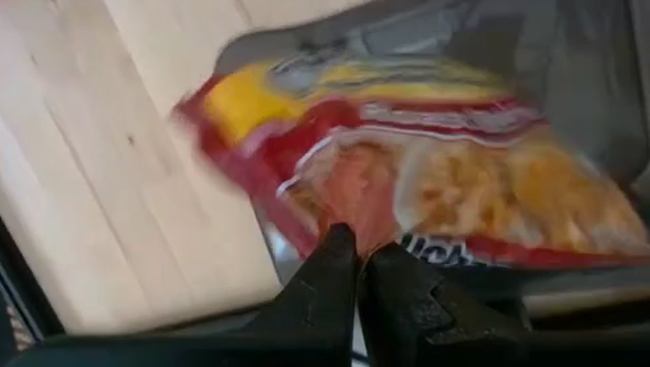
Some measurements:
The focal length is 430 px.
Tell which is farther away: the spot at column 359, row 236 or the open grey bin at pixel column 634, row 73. The open grey bin at pixel column 634, row 73.
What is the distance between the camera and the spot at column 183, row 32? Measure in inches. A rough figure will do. ~11in.
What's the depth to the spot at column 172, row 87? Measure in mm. ~287mm.
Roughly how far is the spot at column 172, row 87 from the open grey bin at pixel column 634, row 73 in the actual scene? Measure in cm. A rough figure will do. ~27cm.
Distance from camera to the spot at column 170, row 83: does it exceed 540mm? Nope.
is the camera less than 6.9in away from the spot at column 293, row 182 Yep.
